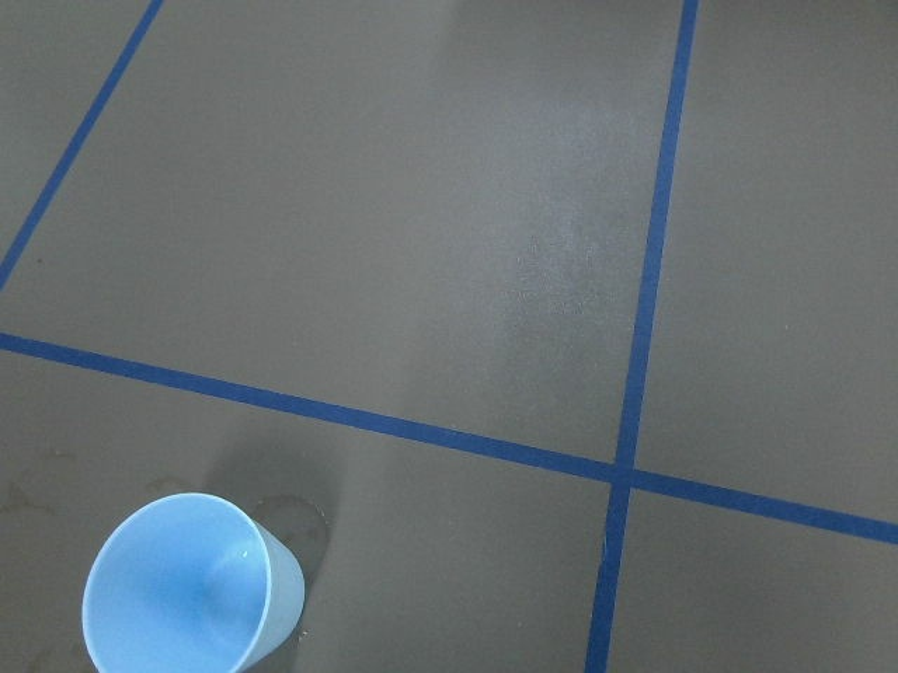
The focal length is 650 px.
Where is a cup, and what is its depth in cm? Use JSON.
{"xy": [194, 589], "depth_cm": 32.2}
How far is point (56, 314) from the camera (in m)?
0.398
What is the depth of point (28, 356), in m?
0.388
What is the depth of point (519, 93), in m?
0.436
